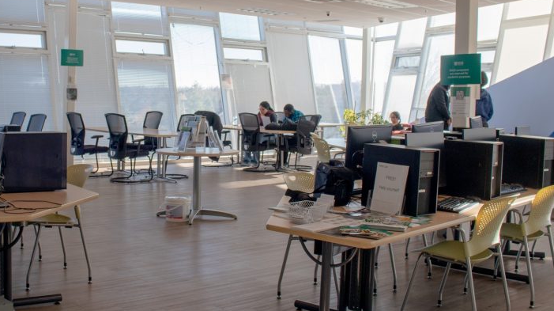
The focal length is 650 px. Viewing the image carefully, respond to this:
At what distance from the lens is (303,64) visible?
16.7 m

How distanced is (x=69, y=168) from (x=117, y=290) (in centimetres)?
111

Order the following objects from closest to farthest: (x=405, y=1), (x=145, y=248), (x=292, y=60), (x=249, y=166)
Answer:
(x=145, y=248) < (x=405, y=1) < (x=249, y=166) < (x=292, y=60)

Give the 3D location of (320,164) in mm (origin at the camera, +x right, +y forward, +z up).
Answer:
(278, 4240, -61)

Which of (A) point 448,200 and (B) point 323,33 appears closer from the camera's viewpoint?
(A) point 448,200

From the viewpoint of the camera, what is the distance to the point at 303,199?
3.94 m

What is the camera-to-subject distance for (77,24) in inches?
504

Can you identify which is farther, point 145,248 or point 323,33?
point 323,33

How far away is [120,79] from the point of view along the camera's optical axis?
43.6ft

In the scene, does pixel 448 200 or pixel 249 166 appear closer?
pixel 448 200

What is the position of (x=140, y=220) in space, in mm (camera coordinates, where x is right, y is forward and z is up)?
(-1552, 7317, -736)

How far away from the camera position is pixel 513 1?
416 inches

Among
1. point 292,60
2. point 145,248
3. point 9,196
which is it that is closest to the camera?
point 9,196

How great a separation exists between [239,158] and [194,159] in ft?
22.1

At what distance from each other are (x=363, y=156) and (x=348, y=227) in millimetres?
848

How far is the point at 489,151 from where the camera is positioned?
4526 millimetres

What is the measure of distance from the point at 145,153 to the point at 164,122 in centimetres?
363

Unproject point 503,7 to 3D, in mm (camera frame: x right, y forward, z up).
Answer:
(4621, 13717, 3024)

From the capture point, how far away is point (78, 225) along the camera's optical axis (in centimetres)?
493

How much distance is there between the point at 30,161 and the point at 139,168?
818 centimetres

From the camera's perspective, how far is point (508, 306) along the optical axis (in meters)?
4.39

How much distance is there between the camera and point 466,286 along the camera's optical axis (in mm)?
5174

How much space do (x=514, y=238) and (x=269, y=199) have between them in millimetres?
4636
